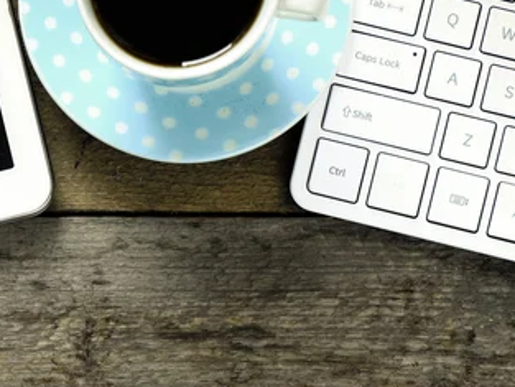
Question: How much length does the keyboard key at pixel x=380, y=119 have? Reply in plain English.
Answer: Probably 3.6 centimeters.

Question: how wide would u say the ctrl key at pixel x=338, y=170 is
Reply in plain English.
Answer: roughly 1.6 centimeters

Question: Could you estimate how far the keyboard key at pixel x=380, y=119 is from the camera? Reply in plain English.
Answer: About 47.3 centimeters from the camera.

